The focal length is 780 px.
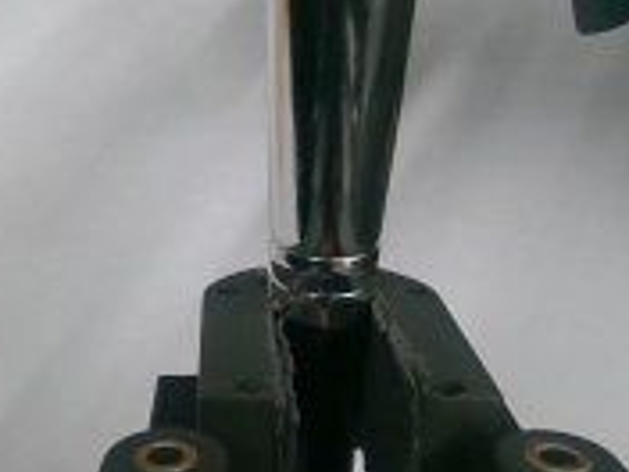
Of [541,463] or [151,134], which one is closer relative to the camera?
[541,463]

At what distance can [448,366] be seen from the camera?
0.277ft

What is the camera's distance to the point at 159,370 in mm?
202

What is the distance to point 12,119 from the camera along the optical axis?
0.772 ft

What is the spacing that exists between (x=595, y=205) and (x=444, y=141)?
0.184 feet

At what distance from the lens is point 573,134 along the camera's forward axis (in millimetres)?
295

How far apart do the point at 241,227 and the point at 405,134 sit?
73 millimetres

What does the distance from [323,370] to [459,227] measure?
168mm

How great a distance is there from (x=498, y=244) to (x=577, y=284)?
0.091ft

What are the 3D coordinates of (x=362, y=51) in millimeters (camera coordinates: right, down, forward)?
(5, -19, 81)

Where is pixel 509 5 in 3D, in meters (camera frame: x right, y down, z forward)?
(0.078, -0.093, 0.327)

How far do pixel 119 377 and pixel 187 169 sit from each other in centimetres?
7.3

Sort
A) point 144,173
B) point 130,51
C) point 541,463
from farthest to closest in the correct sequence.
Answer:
point 130,51
point 144,173
point 541,463

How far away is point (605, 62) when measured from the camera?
1.057ft

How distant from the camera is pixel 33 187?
0.22m

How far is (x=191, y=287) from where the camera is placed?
219 mm

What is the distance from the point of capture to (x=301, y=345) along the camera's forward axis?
0.10 m

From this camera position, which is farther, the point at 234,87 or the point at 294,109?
the point at 234,87

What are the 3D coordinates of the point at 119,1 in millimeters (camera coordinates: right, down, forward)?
(-69, -83, 275)

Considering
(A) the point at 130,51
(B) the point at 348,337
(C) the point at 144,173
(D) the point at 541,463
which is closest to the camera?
(D) the point at 541,463

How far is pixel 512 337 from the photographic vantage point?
0.781ft

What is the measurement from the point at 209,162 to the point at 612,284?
13.6 cm

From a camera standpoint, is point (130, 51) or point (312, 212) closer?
point (312, 212)
